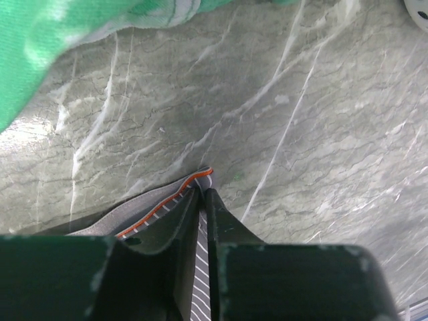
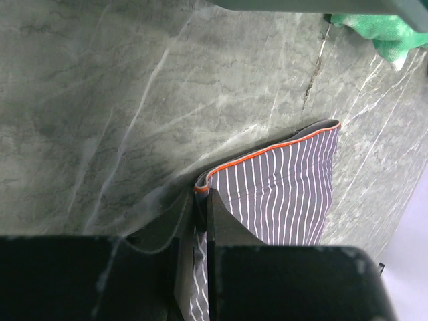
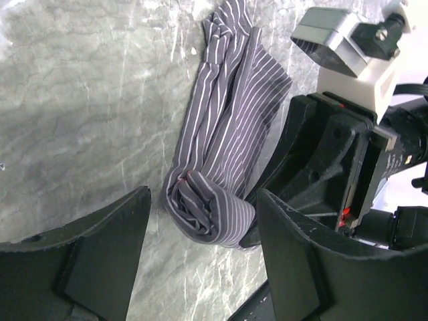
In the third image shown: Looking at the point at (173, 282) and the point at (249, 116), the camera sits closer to the point at (173, 282).
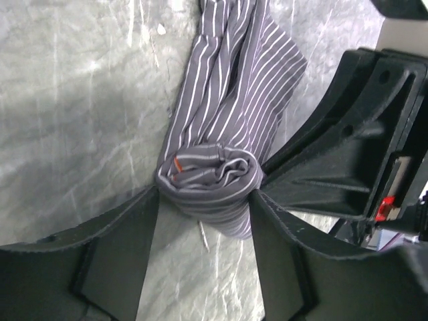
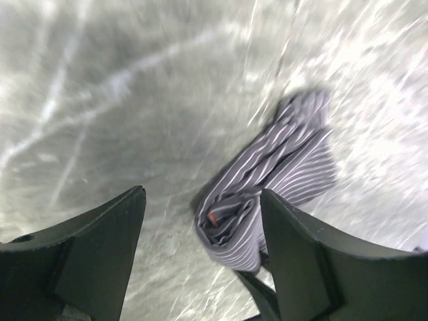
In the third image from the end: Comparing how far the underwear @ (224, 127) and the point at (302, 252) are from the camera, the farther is the underwear @ (224, 127).
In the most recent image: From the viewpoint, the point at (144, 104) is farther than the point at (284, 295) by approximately fifty-six millimetres.
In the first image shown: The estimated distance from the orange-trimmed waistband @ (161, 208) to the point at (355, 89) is one hundred thirty-five millimetres.
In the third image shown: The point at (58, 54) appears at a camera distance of one hundred thirty-six millimetres.
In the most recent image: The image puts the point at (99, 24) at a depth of one hundred twenty-nine millimetres.
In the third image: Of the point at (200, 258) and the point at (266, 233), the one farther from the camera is the point at (200, 258).
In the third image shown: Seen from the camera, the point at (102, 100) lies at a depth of one hundred fifty-four millimetres.
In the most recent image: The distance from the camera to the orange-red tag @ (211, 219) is two hundred ten millimetres.
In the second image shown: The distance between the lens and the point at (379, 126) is three hundred fifteen millimetres.
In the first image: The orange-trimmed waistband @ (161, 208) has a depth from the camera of one hundred fifty-two millimetres.
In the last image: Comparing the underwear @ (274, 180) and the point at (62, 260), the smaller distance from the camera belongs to the point at (62, 260).
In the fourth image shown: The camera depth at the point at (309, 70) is two hundred seventy-three millimetres.
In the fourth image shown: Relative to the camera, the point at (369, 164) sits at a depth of one hundred sixty-one millimetres.
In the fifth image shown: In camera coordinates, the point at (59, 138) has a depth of one hundred forty-one millimetres.
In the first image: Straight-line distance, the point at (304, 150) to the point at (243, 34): eighty-three millimetres.
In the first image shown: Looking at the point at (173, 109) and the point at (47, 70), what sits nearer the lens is the point at (47, 70).
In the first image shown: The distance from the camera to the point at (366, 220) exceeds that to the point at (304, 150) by seventy-two millimetres.
